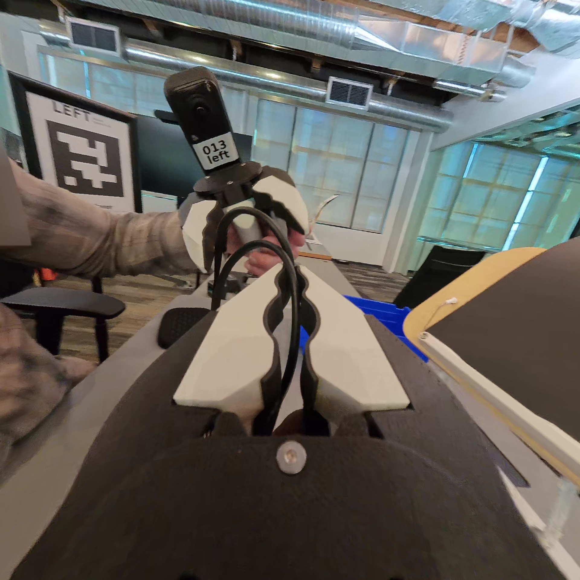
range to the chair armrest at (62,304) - 54.3 centimetres
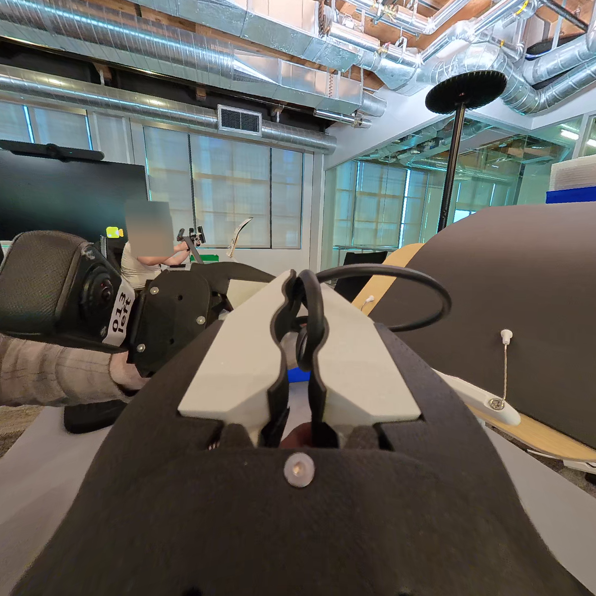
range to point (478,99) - 149.2 centimetres
